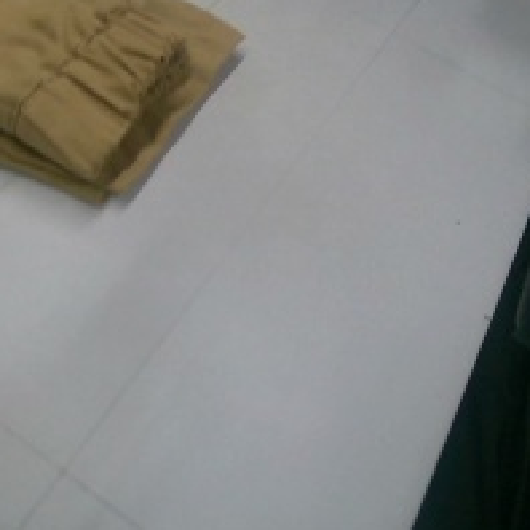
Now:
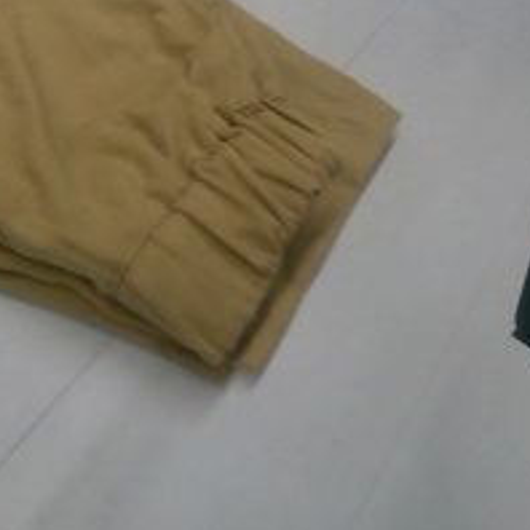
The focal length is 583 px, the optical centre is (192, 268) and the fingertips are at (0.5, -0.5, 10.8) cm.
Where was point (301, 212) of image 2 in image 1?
[151, 73]
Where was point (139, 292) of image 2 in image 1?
[31, 121]
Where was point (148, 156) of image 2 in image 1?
[42, 43]
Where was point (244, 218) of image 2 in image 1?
[111, 78]
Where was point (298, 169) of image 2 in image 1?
[149, 45]
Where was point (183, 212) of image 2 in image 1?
[66, 74]
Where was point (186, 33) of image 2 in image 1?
out of view
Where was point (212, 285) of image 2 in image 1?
[86, 120]
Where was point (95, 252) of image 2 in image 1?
out of view
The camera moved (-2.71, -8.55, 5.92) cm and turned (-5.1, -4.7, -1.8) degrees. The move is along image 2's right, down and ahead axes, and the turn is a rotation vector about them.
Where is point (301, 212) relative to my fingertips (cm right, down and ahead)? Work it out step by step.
In image 1: (151, 73)
Lens distortion: small
With the camera's turn undone = (151, 73) rotated by (5.1, 4.7, 1.8) degrees = (205, 13)
Disparity in y = 13 - 212 = -199 px
Pixels from centre = 13 - 268 = -255 px
Depth = (focal length * move down - pixels from centre * move ahead) / disparity = (583 * (-8.55) - (-255) * 5.92) / (-199) = (-4984.65 - (-1509.6)) / (-199) = -3475.05 / (-199) = 17.5 cm
Right of the camera = (x - centre x) * depth / focal length = (301 - 192) * 17.5 / 583 = 3.3 cm
Down from the camera = (y - centre y) * depth / focal length = (212 - 268) * 17.5 / 583 = -1.7 cm
From the fingertips = (right, down, depth) - fingertips = (3.3, -1.7, 17.5) - (0.5, -0.5, 10.8) = (2.8, -1.2, 6.7) cm
Is that point where the fingertips would close? no
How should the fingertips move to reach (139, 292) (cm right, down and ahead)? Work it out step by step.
In image 1: (31, 121)
Lens distortion: small
With the camera's turn undone = (31, 121) rotated by (5.1, 4.7, 1.8) degrees = (83, 63)
Disparity in y = 63 - 292 = -229 px
Pixels from centre = 63 - 268 = -205 px
Depth = (focal length * move down - pixels from centre * move ahead) / disparity = (583 * (-8.55) - (-205) * 5.92) / (-229) = (-4984.65 - (-1213.6)) / (-229) = -3771.05 / (-229) = 16.5 cm
Right of the camera = (x - centre x) * depth / focal length = (139 - 192) * 16.5 / 583 = -1.5 cm
Down from the camera = (y - centre y) * depth / focal length = (292 - 268) * 16.5 / 583 = 0.7 cm
From the fingertips = (right, down, depth) - fingertips = (-1.5, 0.7, 16.5) - (0.5, -0.5, 10.8) = (-2.0, 1.2, 5.7) cm
Is that point where the fingertips would close? no
